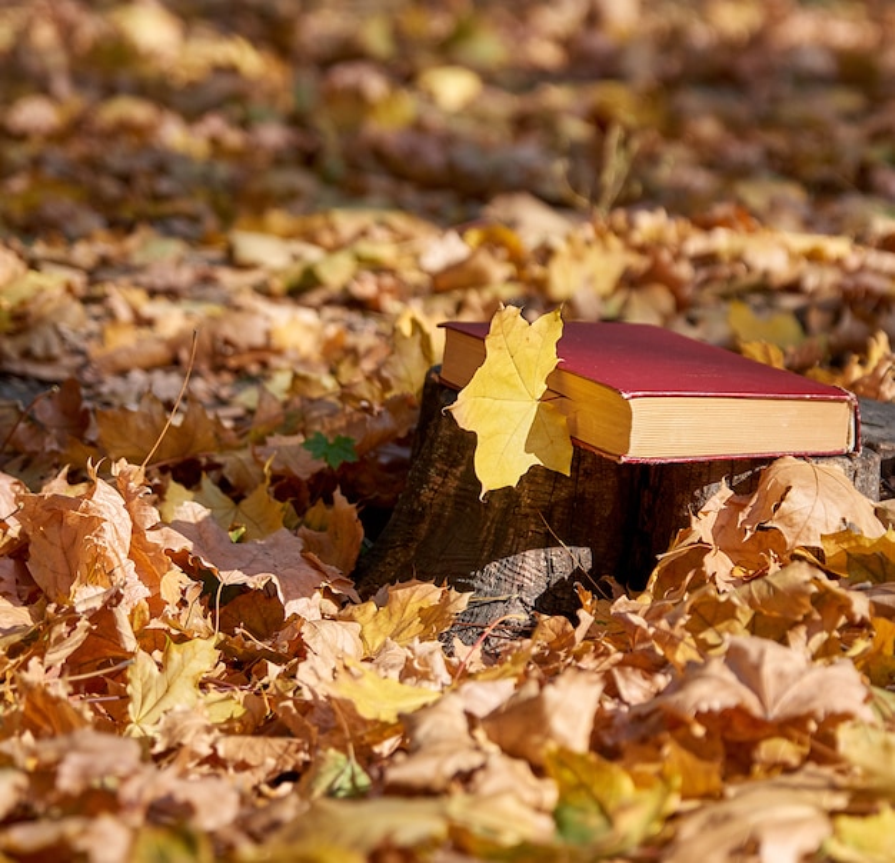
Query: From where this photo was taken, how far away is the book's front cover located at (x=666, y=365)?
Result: approximately 40.4 inches
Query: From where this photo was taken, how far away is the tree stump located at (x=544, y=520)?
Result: approximately 40.8 inches
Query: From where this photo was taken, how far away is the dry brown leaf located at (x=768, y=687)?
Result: approximately 33.4 inches
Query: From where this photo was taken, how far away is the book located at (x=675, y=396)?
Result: approximately 38.0 inches
